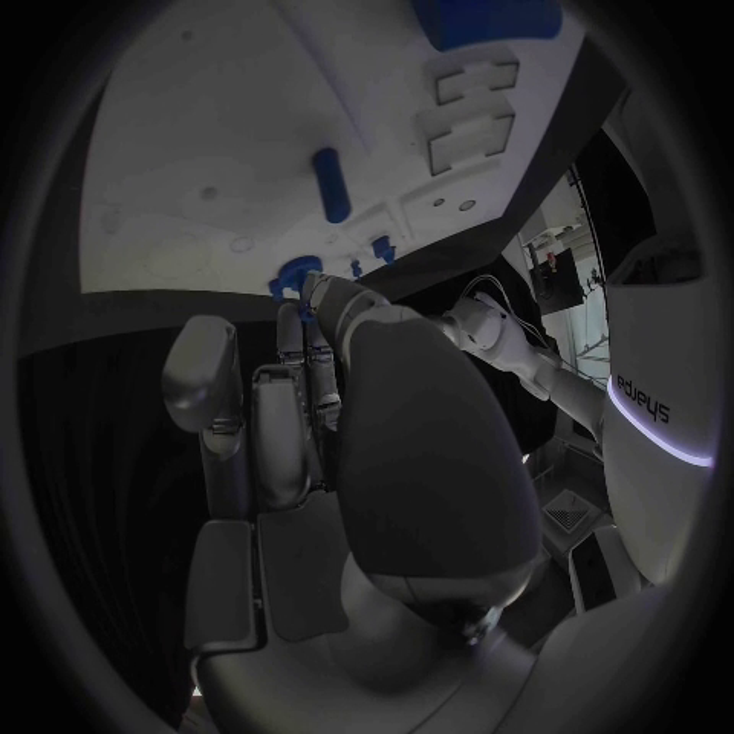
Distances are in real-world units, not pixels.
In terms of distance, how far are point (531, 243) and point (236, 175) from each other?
178.5 cm

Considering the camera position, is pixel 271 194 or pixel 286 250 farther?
pixel 286 250

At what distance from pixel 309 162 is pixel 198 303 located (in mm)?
226

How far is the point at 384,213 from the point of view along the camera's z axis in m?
0.204

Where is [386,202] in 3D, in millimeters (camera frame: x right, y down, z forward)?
(24, -132, 188)

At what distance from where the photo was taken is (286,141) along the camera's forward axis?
83mm

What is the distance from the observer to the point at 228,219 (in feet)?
0.379

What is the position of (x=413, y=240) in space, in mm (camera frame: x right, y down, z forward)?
(79, -152, 293)

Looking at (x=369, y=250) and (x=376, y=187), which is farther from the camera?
(x=369, y=250)

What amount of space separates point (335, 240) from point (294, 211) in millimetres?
94

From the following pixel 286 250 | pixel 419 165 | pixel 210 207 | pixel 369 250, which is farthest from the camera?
pixel 369 250

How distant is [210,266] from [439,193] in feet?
0.798

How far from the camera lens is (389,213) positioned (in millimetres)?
206

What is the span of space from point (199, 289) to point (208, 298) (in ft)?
0.133

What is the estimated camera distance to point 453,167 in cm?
13.0

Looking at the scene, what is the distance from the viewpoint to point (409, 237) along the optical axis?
27.8 centimetres

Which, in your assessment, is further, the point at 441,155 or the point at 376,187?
the point at 376,187

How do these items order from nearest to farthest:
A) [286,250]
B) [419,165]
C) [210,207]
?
1. [210,207]
2. [419,165]
3. [286,250]

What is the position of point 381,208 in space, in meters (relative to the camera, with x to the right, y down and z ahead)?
(0.020, -0.131, 0.195)

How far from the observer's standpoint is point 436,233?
0.284 metres

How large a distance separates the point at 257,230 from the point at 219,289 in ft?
0.383

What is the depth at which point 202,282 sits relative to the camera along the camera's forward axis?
0.180 metres

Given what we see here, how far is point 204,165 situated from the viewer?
0.070 meters
